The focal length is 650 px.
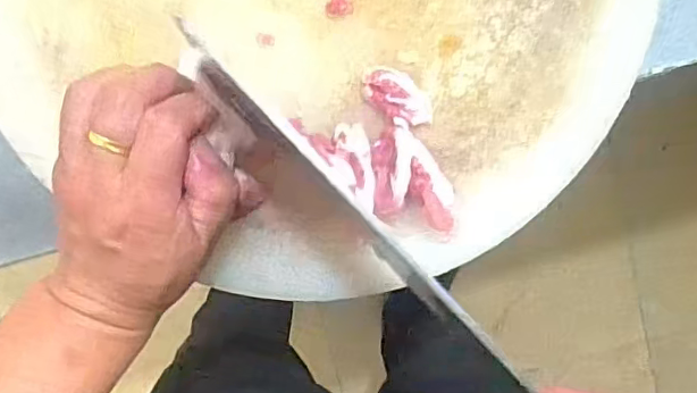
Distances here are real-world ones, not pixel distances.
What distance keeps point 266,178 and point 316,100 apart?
0.163 feet

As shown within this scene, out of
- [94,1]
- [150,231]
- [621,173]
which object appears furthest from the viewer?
[621,173]

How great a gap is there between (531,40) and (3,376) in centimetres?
30.7

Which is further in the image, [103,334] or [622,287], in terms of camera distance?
[622,287]

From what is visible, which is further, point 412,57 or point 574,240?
point 574,240

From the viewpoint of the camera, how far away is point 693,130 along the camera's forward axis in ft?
3.76

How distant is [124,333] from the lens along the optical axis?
31.5cm

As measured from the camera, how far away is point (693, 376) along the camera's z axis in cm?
122.6

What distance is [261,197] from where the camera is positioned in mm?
351

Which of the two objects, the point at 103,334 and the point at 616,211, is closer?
the point at 103,334

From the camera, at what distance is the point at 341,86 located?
349 mm

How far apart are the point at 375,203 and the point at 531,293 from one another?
0.95m

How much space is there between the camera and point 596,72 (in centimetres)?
34.5

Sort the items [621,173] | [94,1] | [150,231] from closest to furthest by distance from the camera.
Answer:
[150,231], [94,1], [621,173]

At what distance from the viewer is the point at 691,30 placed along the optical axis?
1.290 ft

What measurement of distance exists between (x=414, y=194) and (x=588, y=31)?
12.6 cm

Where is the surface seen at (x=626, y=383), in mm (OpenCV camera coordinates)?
(532, 358, 1244)

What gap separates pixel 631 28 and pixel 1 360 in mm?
353

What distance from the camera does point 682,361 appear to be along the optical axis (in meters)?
1.23

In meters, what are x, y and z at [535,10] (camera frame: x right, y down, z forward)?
(0.099, -0.098, 0.343)

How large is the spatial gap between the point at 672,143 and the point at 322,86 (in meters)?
1.00

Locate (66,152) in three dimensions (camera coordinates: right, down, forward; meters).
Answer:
(-0.127, -0.020, 0.293)

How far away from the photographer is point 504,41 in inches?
13.60
